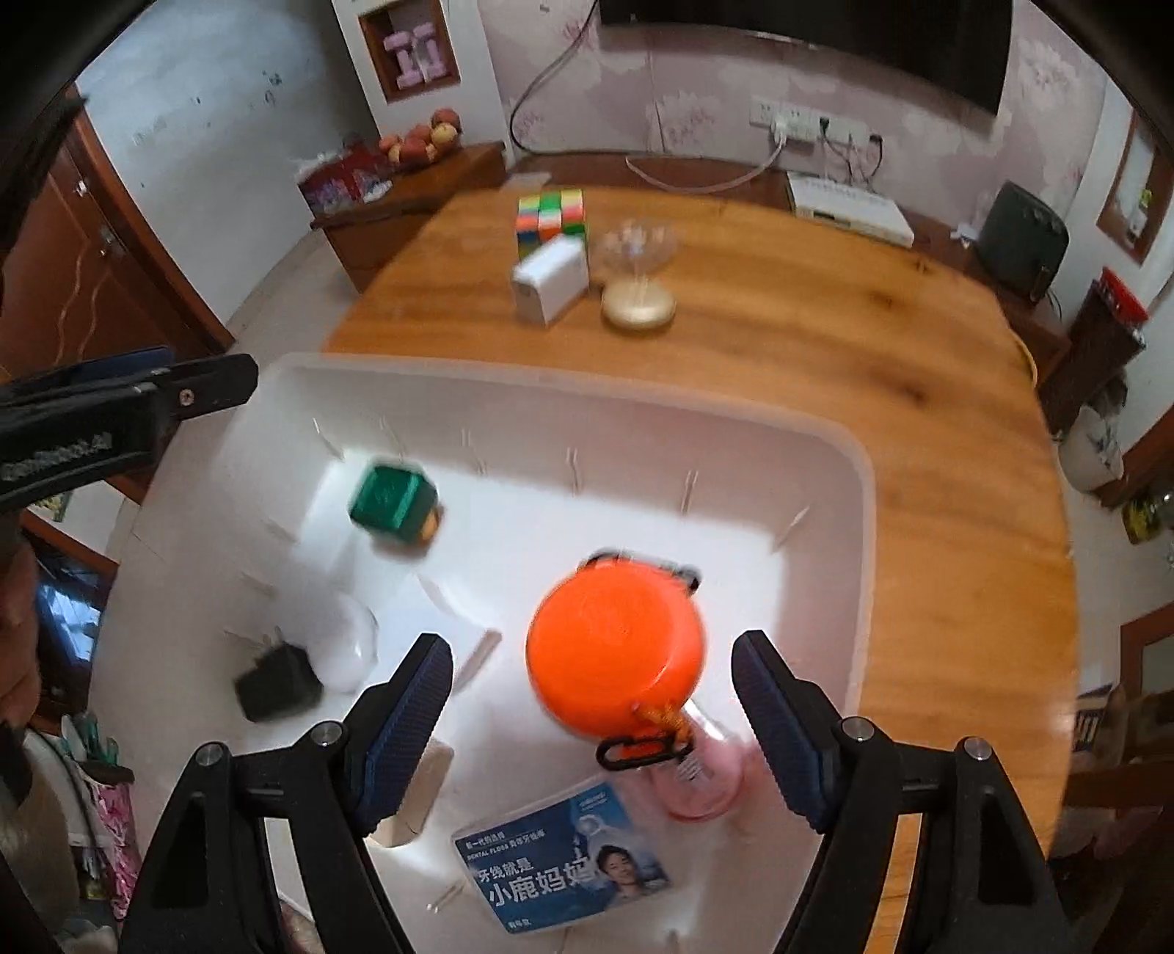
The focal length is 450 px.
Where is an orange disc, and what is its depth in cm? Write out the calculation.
Location: (613, 652)
Edges: (525, 655), (707, 641)
Size in pixels = sqrt((707 - 525)**2 + (655 - 641)**2) = 183 px
True size ~ 7.1 cm
Distance from the camera = focal length * true size / size in pixels = 450 * 7.1 / 183 = 17.5 cm
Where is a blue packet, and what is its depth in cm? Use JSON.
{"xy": [565, 873], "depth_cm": 13.3}
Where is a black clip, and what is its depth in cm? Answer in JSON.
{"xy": [642, 752], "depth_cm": 15.0}
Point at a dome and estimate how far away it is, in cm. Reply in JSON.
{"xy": [340, 646], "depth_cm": 20.1}
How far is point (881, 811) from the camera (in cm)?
4.9
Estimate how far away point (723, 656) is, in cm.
20.1
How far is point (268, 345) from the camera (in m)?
1.43
